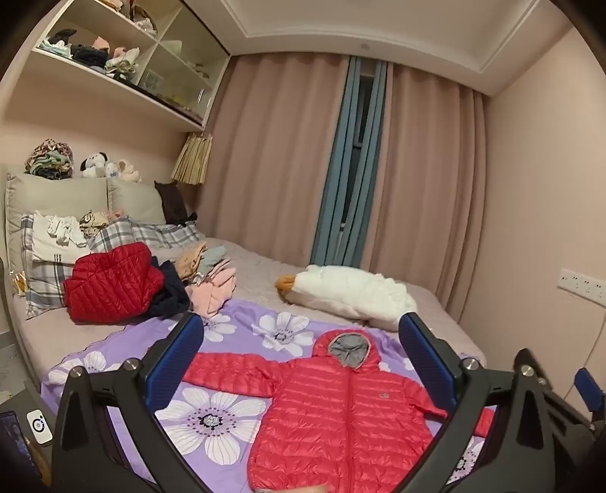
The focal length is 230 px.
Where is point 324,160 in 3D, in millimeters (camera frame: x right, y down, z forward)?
(146, -601, 1506)

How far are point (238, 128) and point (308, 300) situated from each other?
1400mm

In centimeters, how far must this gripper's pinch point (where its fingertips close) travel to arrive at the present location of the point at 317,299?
81.2

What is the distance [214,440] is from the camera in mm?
310

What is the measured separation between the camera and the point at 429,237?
1440 millimetres

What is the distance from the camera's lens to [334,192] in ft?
5.016

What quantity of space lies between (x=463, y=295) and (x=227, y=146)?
6.934 feet

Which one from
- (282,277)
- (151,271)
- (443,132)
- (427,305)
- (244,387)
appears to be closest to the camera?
(244,387)

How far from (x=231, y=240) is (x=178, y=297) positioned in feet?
3.253

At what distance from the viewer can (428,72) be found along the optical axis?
130.1 centimetres

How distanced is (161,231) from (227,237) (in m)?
0.558

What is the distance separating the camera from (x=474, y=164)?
4.276 feet

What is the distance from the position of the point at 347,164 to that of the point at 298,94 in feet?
2.233

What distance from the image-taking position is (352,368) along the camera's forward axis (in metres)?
0.653

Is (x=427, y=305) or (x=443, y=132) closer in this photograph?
(x=427, y=305)

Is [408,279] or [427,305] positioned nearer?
[427,305]

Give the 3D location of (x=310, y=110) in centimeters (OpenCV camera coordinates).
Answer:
(5.2, -101.0, 148.6)

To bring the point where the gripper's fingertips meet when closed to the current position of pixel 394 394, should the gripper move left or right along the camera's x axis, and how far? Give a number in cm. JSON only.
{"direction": "right", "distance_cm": 24.4}

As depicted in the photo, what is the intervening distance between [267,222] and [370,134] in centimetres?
97.0

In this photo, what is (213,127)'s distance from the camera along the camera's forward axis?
161.2cm

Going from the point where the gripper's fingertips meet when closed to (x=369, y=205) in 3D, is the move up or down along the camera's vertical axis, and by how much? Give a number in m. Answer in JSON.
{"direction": "up", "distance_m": 0.322}

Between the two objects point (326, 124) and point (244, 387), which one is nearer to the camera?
point (244, 387)

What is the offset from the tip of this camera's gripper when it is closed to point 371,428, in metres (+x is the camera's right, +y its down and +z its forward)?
(0.150, 0.355, 0.250)

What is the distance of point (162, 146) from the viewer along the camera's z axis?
4.540ft

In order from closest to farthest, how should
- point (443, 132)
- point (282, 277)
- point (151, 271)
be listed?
point (151, 271)
point (282, 277)
point (443, 132)

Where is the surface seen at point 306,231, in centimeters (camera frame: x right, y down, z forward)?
(2.8, -11.9, 158.3)

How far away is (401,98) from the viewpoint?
1372 mm
